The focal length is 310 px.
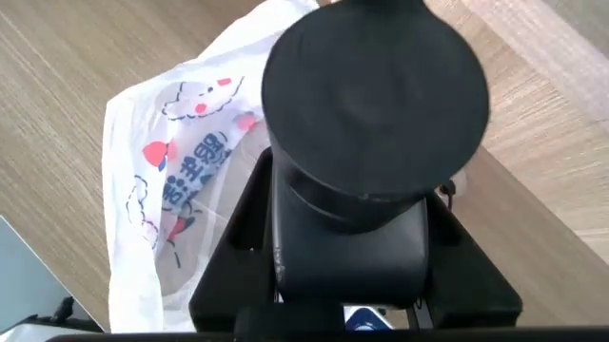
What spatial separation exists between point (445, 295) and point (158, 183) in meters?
0.298

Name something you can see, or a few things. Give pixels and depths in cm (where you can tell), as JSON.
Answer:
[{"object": "bag", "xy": [181, 171], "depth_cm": 34.5}, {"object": "bottle", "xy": [374, 104]}]

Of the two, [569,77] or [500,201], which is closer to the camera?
[569,77]

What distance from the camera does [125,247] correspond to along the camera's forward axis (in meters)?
0.249

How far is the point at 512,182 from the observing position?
0.432 meters

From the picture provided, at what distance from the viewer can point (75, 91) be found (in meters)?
0.350

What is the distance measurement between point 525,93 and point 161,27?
1.427ft

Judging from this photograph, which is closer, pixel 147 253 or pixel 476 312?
pixel 476 312

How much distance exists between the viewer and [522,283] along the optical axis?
0.395 meters

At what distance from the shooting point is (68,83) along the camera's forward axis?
35.1 centimetres

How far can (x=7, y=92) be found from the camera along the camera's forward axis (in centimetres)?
33.7

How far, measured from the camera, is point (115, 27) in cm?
37.8

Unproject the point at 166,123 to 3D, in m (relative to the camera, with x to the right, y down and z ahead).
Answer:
(-0.148, -0.049, 0.329)

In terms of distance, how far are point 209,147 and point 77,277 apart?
0.184m

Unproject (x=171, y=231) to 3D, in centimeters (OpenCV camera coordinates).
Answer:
(-14.2, 6.6, 32.9)

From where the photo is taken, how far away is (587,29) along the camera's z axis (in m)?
0.145

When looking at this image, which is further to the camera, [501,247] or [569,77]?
[501,247]

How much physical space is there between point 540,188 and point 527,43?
0.344 meters
